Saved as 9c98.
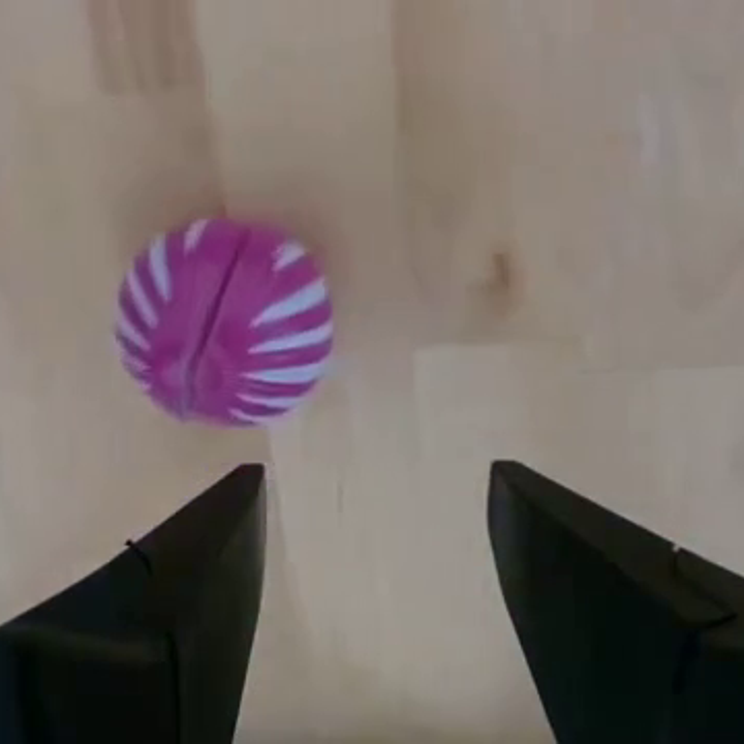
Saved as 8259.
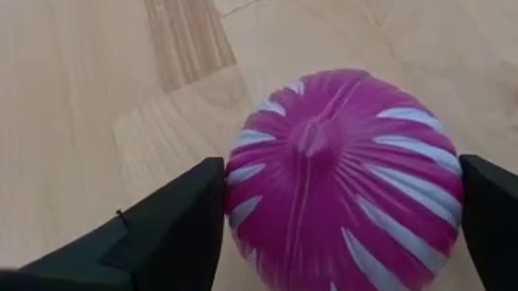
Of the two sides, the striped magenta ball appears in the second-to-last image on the left.
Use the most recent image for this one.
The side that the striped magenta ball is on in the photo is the right.
